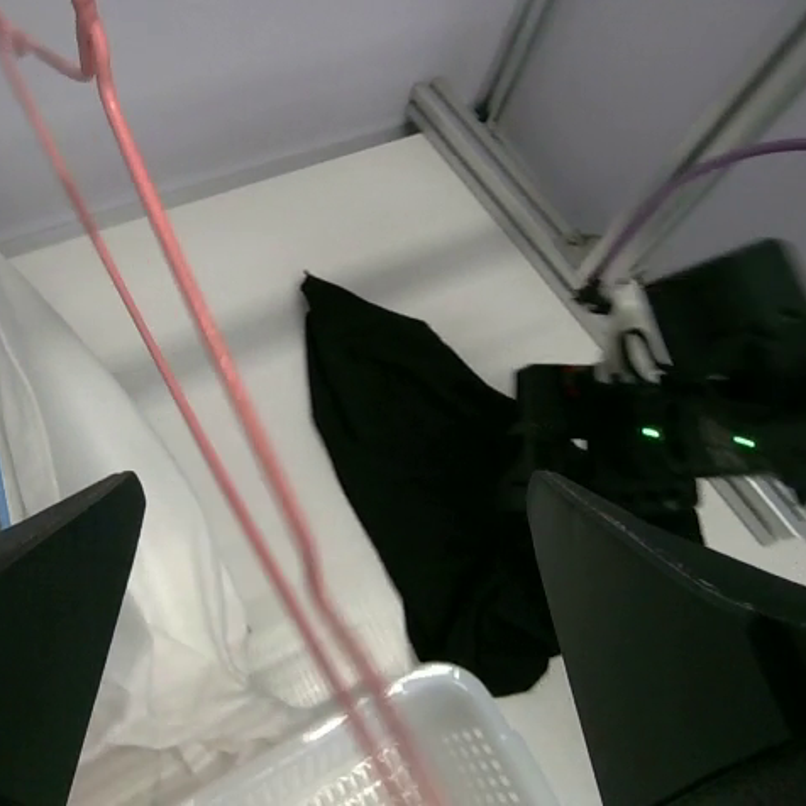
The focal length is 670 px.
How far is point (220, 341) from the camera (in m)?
0.601
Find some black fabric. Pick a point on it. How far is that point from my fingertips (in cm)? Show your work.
Where the fingertips would meet: pixel (332, 486), depth ≈ 14.9 cm
Black fabric: pixel (414, 429), depth ≈ 58.3 cm
Ahead = object depth - fingertip depth = 58.3 - 14.9 = 43.4 cm
Right of the fingertips ≈ 6.6 cm
Down from the fingertips ≈ 0.0 cm
Distance = √(ahead² + right² + down²) = √(43.4² + 6.6² + 0.0²) = 43.9 cm
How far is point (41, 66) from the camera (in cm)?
51.8
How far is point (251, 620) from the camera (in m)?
0.512
